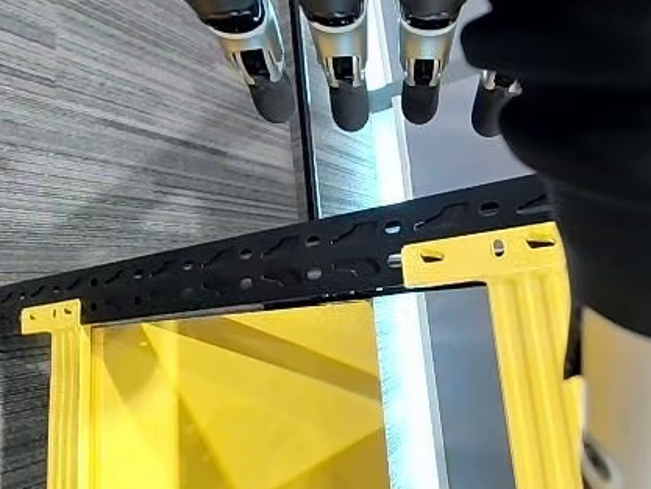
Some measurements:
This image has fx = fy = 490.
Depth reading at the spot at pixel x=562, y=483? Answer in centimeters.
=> roughly 19.0 centimetres
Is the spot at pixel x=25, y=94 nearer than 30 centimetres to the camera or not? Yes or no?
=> no
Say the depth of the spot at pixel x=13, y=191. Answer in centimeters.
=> roughly 54.5 centimetres
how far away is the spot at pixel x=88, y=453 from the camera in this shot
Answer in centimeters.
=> roughly 37.4 centimetres
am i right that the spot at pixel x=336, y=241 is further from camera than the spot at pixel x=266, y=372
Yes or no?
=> no
